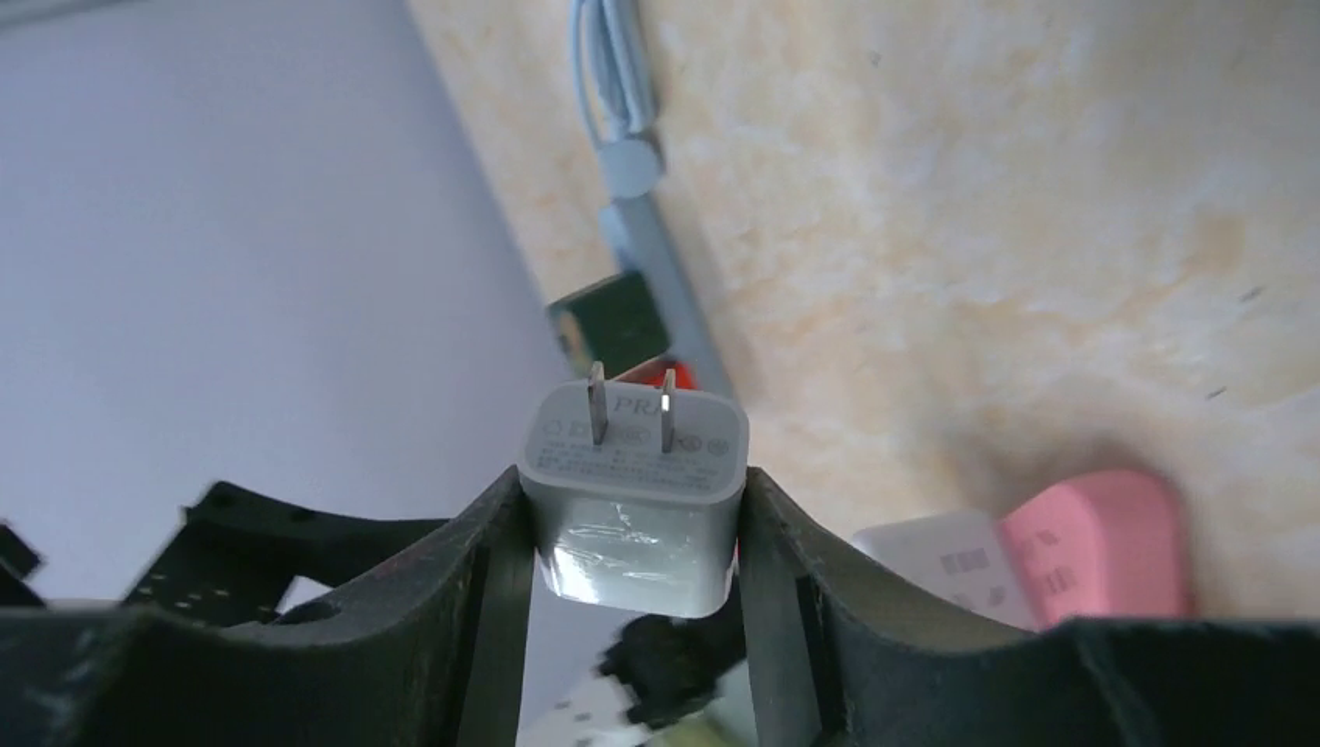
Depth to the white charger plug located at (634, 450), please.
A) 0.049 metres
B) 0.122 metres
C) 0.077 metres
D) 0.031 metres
B
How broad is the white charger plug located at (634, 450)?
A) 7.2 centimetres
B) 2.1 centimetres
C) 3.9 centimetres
C
